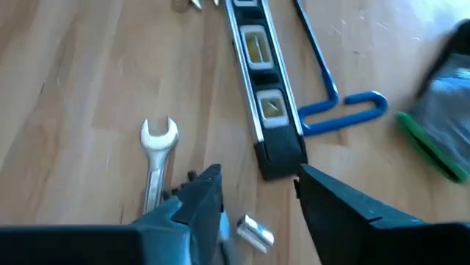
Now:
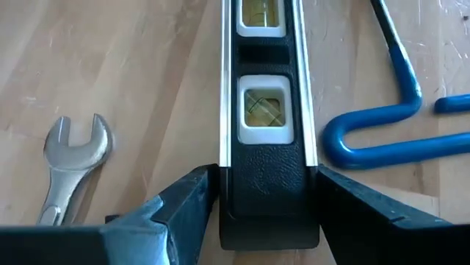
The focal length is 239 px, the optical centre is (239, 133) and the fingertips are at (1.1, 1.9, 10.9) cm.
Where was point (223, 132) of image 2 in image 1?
[256, 123]
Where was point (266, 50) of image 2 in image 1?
[267, 76]
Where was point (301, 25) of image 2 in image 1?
[282, 61]
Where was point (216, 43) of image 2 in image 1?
[228, 69]
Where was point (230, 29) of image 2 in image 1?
[246, 66]
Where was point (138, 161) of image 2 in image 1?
[195, 141]
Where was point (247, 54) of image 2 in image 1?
[258, 79]
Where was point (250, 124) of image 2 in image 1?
[266, 117]
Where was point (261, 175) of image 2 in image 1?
[278, 142]
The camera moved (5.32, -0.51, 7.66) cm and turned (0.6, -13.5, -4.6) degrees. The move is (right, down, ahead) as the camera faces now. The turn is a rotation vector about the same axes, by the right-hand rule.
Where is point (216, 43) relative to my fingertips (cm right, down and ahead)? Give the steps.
In image 1: (228, 69)
Lens distortion: small
With the camera's turn undone = (228, 69) rotated by (-0.6, 13.5, 4.6) degrees = (290, 72)
Disparity in x = 290 − 216 = 74 px
Pixels from centre = 290 − 239 = 51 px
Depth = (focal length × move right − pixels from centre × move ahead) ÷ disparity = (239 × 5.32 − 51 × 7.66) ÷ 74 = (1271.48 − 390.66) ÷ 74 = 880.82 ÷ 74 = 11.9 cm
Right of the camera = (x − centre x) × depth ÷ focal length = (216 − 239) × 11.9 ÷ 239 = -1.1 cm
Down from the camera = (y − centre y) × depth ÷ focal length = (43 − 133) × 11.9 ÷ 239 = -4.5 cm
From the fingertips = (right, down, depth) − fingertips = (-1.1, -4.5, 11.9) − (1.1, 1.9, 10.9) = (-2.2, -6.4, 1.0) cm
Between the fingers? no
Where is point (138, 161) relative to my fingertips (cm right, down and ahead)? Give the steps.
In image 1: (195, 141)
Lens distortion: small
With the camera's turn undone = (195, 141) rotated by (-0.6, 13.5, 4.6) degrees = (251, 142)
Disparity in x = 251 − 138 = 113 px
Pixels from centre = 251 − 239 = 12 px
Depth = (focal length × move right − pixels from centre × move ahead) ÷ disparity = (239 × 5.32 − 12 × 7.66) ÷ 113 = (1271.48 − 91.92) ÷ 113 = 1179.56 ÷ 113 = 10.4 cm
Right of the camera = (x − centre x) × depth ÷ focal length = (138 − 239) × 10.4 ÷ 239 = -4.4 cm
Down from the camera = (y − centre y) × depth ÷ focal length = (161 − 133) × 10.4 ÷ 239 = 1.2 cm
From the fingertips = (right, down, depth) − fingertips = (-4.4, 1.2, 10.4) − (1.1, 1.9, 10.9) = (-5.5, -0.7, -0.5) cm
Between the fingers? no
